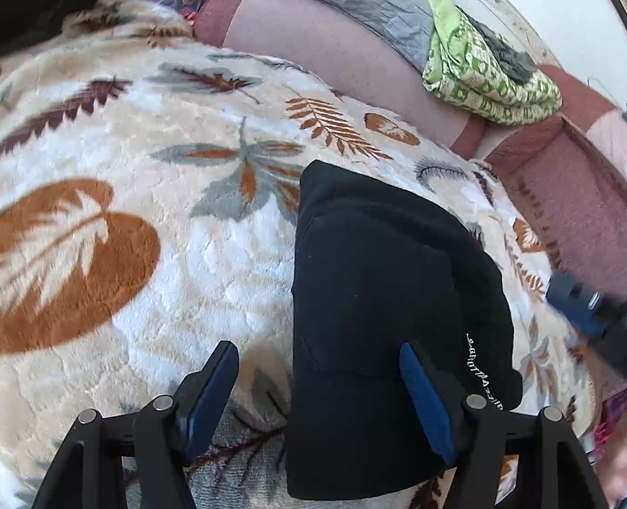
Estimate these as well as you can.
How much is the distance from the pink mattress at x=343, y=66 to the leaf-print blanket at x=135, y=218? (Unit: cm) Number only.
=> 57.1
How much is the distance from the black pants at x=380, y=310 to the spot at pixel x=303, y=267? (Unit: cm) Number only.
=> 4.3
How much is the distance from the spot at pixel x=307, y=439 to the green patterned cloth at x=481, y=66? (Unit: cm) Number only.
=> 68.0
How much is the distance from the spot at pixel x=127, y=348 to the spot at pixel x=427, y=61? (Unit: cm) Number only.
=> 69.5
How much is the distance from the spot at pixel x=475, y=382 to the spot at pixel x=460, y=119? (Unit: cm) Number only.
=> 70.2
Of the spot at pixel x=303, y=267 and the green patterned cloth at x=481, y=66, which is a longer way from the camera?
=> green patterned cloth at x=481, y=66
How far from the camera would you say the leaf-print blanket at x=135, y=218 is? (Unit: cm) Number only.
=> 14.4
